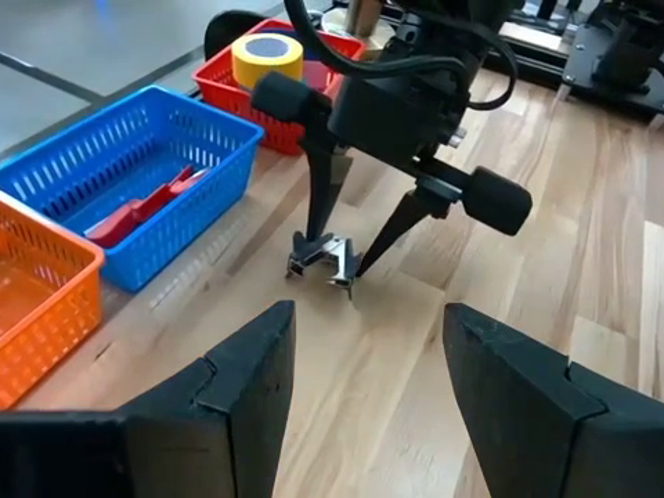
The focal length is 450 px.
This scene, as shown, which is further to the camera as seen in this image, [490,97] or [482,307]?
[490,97]

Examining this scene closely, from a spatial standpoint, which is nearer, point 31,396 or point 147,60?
point 31,396

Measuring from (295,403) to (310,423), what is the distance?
15 mm

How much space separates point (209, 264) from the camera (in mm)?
317

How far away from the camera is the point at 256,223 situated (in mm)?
348

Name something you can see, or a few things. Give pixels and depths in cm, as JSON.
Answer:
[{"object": "yellow tape roll", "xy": [269, 60], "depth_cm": 37.1}]

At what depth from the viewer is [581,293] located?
331 mm

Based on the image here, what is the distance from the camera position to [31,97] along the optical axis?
76.74 inches

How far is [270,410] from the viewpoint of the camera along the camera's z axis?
3.16 inches

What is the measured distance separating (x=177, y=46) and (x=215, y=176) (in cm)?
243.9

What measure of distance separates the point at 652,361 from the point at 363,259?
20.5 cm

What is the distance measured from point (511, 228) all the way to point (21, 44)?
2797mm

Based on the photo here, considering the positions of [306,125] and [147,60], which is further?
[147,60]

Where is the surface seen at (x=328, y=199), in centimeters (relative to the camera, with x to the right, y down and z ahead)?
(-0.2, -3.3, 30.2)

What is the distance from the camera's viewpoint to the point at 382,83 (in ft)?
0.715

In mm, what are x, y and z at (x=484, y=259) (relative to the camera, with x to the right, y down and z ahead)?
(118, 8, 346)

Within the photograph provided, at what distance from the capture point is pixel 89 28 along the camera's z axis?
2.440 m

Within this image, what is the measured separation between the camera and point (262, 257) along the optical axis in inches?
12.82
